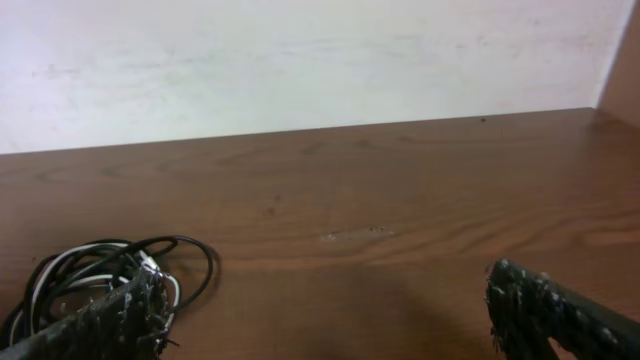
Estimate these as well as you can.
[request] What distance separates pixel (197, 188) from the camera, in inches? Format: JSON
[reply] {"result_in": 18.0}
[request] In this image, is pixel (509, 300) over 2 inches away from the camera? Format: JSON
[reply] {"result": true}
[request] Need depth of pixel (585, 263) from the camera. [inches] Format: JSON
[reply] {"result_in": 11.9}
